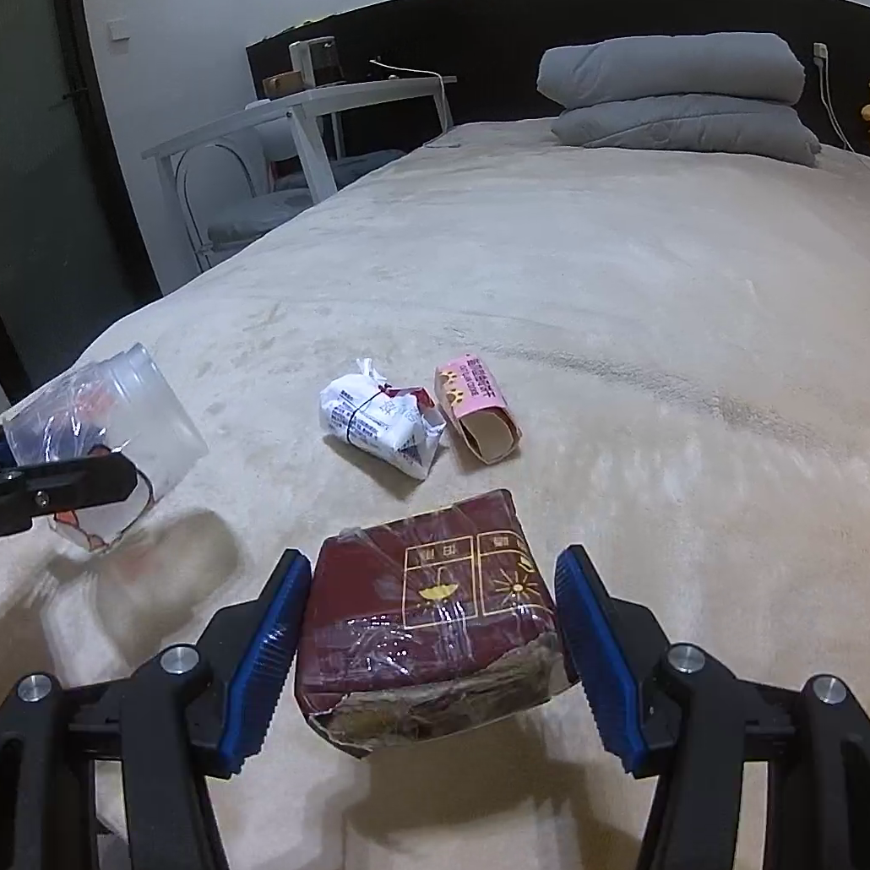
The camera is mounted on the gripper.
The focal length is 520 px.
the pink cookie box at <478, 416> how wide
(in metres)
0.028 m or so.
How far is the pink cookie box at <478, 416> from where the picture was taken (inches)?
It's about 9.4 in away.
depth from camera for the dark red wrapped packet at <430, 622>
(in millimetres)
100 mm or so.
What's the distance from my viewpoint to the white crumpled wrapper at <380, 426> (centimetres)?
About 25.2 cm from the camera.
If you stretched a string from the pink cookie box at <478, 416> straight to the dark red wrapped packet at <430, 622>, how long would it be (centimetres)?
Roughly 14.7 cm.
